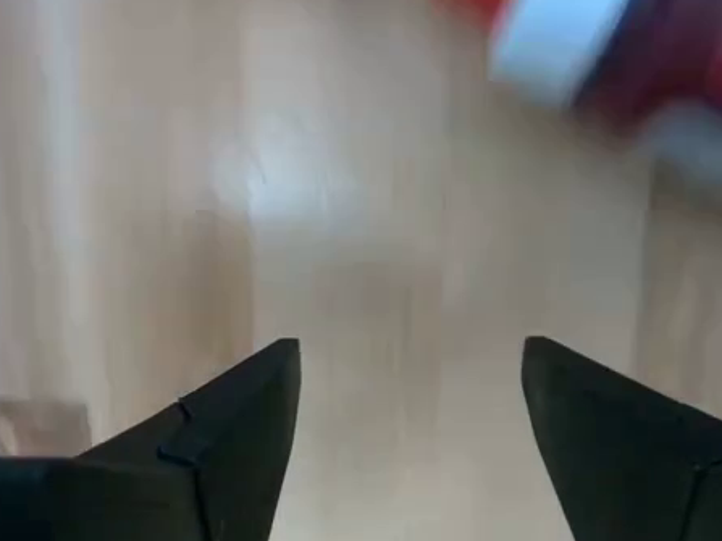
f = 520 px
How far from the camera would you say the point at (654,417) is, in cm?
6.9 centimeters
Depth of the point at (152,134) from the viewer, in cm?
11.6 centimeters
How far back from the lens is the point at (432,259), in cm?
11.8 centimeters
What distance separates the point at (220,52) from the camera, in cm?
11.2 centimeters
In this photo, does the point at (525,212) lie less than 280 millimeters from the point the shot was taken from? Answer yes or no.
yes
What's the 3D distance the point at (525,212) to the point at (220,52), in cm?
7.4 centimeters
